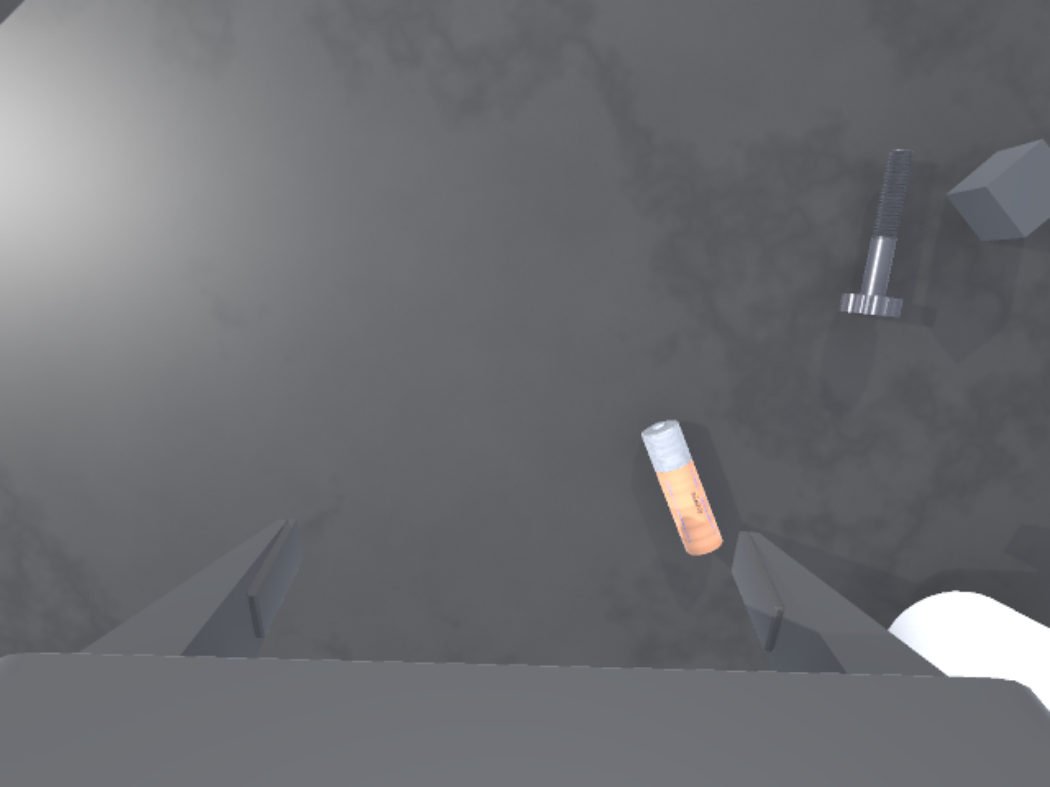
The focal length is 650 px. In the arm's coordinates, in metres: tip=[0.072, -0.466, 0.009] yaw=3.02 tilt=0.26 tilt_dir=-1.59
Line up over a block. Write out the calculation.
Block: at (1006, 192)
Going straight down, the gripper lands at: (528, 441)
Error right in the image ~ 0.153 m
Error up in the image ~ 0.093 m
Image right, in the arm's axes = (cos(yaw), sin(yaw)) = (cos(3.02), sin(3.02)) = (-0.993, 0.121)
Image up, in the arm's axes = (-sin(yaw), cos(yaw)) = (-0.121, -0.993)
Move = error right * image right + error up * image up = 0.153 * (-0.993, 0.121) + 0.093 * (-0.121, -0.993) = (-0.163, -0.074) m
Goal = tip + move = (0.072, -0.466) + (-0.163, -0.074) = (-0.091, -0.540) m
Distance to move = sqrt((-0.163)**2 + (-0.074)**2) = 0.179 m
Lined up before moving (within 0.02 m)? 0.179 >= 0.02, so no
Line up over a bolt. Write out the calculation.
Bolt: at (883, 243)
Going straight down, the gripper lands at: (528, 441)
Error right in the image ~ 0.120 m
Error up in the image ~ 0.076 m
Image right, in the arm's axes = (cos(yaw), sin(yaw)) = (cos(3.02), sin(3.02)) = (-0.993, 0.121)
Image up, in the arm's axes = (-sin(yaw), cos(yaw)) = (-0.121, -0.993)
Move = error right * image right + error up * image up = 0.120 * (-0.993, 0.121) + 0.076 * (-0.121, -0.993) = (-0.128, -0.061) m
Goal = tip + move = (0.072, -0.466) + (-0.128, -0.061) = (-0.056, -0.527) m
Distance to move = sqrt((-0.128)**2 + (-0.061)**2) = 0.142 m
Lined up before moving (within 0.02 m)? 0.142 >= 0.02, so no
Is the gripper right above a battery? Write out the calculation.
Battery: at (681, 487)
Going straight down, the gripper lands at: (528, 441)
Error right in the image ~ 0.057 m
Error up in the image ~ -0.012 m
Image right, in the arm's axes = (cos(yaw), sin(yaw)) = (cos(3.02), sin(3.02)) = (-0.993, 0.121)
Image up, in the arm's axes = (-sin(yaw), cos(yaw)) = (-0.121, -0.993)
Move = error right * image right + error up * image up = 0.057 * (-0.993, 0.121) + (-0.012) * (-0.121, -0.993) = (-0.055, 0.019) m
Goal = tip + move = (0.072, -0.466) + (-0.055, 0.019) = (0.017, -0.447) m
Distance to move = sqrt((-0.055)**2 + 0.019**2) = 0.058 m
Lined up (within 0.02 m)? 0.058 >= 0.02, so no
